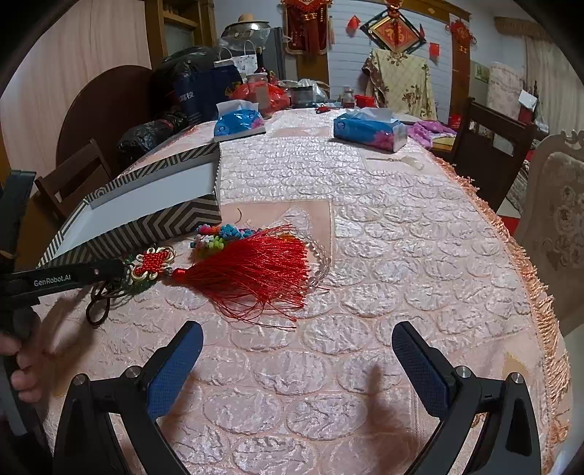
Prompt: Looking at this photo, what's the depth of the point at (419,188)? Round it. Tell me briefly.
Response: The point at (419,188) has a depth from the camera of 26cm.

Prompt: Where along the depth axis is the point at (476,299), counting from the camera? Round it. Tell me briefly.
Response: The distance between the lens and the point at (476,299) is 14cm.

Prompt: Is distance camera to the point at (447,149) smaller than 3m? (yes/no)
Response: yes

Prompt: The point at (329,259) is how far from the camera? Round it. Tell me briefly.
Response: The range from the camera to the point at (329,259) is 18cm.

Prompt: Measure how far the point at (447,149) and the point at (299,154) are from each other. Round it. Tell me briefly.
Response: The distance of the point at (447,149) from the point at (299,154) is about 181cm.

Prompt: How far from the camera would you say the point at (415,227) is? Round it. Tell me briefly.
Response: The camera is separated from the point at (415,227) by 20cm.

